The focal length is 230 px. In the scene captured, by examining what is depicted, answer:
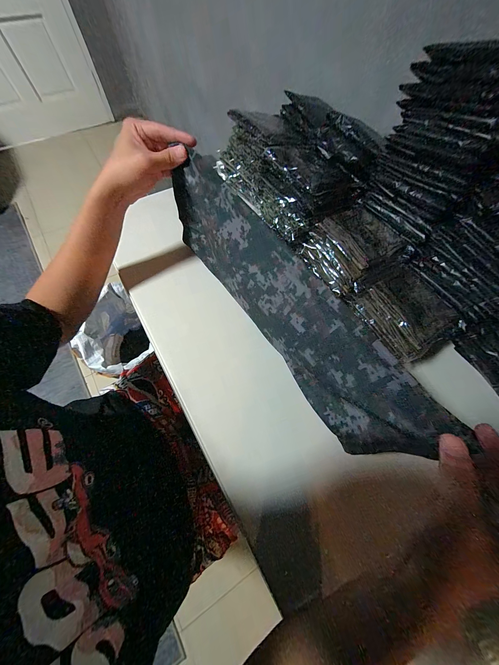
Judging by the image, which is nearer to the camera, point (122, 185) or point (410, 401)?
point (410, 401)

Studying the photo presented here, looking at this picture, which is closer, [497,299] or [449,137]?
[449,137]

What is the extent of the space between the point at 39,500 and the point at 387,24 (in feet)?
2.678

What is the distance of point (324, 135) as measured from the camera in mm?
430

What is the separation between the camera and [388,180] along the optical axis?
0.383 meters

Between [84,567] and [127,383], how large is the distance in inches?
14.24

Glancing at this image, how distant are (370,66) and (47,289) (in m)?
0.725

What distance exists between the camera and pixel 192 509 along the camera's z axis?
0.430 m

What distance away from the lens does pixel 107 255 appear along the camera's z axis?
390 mm

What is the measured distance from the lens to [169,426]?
1.624ft

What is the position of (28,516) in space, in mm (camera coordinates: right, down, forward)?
(-186, 154, 193)

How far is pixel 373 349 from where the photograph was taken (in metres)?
0.221

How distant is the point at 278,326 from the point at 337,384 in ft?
0.358

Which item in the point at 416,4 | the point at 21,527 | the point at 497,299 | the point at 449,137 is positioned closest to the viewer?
the point at 21,527

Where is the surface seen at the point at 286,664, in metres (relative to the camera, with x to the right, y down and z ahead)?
(0.039, 0.347, 0.240)

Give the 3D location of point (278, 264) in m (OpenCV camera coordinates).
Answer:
(0.035, -0.083, 0.280)

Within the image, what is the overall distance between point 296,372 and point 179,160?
357 millimetres

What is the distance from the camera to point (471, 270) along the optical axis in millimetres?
343

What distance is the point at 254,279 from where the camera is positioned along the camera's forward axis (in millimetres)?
323

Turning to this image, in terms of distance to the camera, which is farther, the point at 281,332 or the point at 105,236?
the point at 105,236

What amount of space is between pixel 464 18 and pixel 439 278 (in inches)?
17.34

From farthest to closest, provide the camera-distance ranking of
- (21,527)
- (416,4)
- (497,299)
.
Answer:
(416,4)
(497,299)
(21,527)

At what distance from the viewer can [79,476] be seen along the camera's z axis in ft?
0.823
